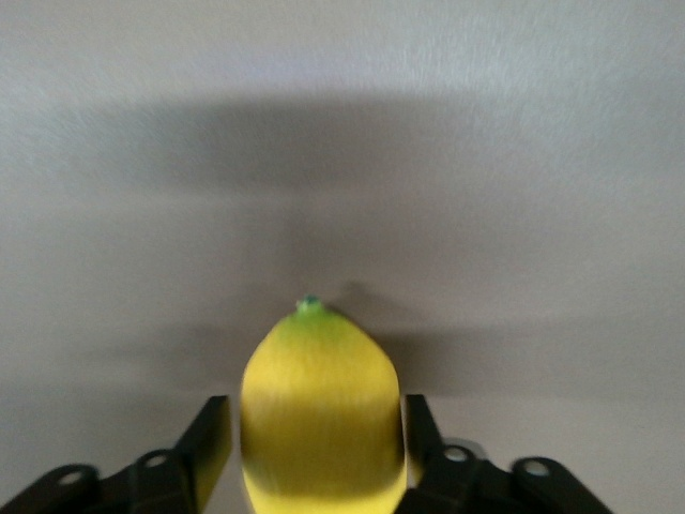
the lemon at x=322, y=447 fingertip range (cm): 4
